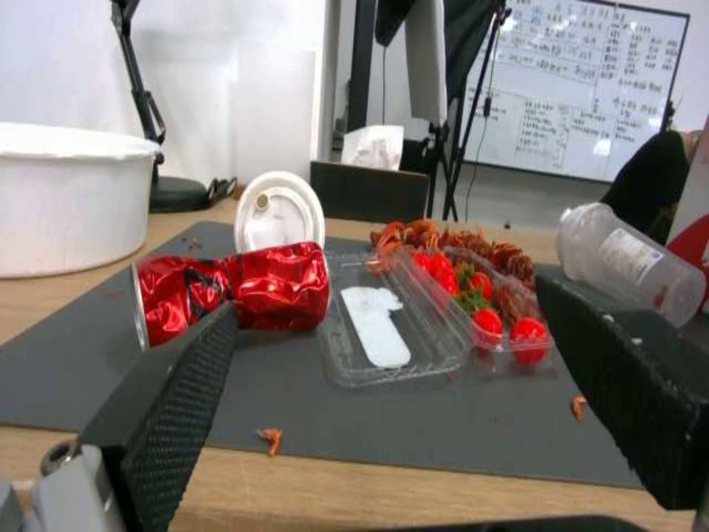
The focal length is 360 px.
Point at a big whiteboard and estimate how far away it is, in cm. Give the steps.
Position in the image: (584, 71)
Opposite edges: (486, 73), (667, 102)
Apparent span = √((667 − 486)² + (102 − 73)²) = 183 px
True span ≈ 126.6 cm
Distance from the camera = focal length × true span / apparent span = 360 × 126.6 / 183 = 249.0 cm
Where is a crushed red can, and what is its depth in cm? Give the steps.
Position in the image: (277, 287)
Opposite edges: (135, 304), (328, 282)
Apparent span = √((328 − 135)² + (304 − 282)²) = 194 px
True span ≈ 12.7 cm
Distance from the camera = focal length × true span / apparent span = 360 × 12.7 / 194 = 23.6 cm
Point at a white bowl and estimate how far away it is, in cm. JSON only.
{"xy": [74, 185], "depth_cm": 31.9}
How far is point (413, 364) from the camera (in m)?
0.261
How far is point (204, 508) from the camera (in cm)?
15.3
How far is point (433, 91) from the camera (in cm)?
125.6
